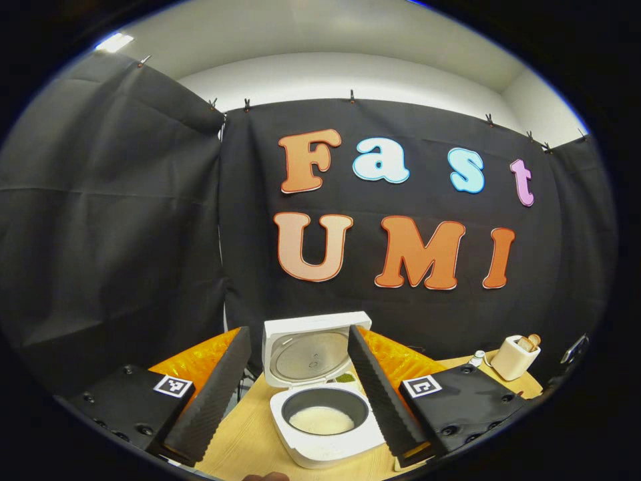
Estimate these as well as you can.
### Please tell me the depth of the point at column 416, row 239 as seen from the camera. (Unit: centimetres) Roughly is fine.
roughly 80 centimetres

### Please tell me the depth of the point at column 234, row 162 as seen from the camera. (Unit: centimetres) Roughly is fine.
roughly 92 centimetres

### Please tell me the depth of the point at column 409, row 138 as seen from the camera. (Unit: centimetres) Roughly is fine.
roughly 80 centimetres

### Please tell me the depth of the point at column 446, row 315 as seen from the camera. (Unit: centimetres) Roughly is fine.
roughly 77 centimetres

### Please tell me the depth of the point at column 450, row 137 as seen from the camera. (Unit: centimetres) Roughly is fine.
roughly 78 centimetres

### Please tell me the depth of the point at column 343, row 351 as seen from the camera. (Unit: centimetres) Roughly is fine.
roughly 45 centimetres

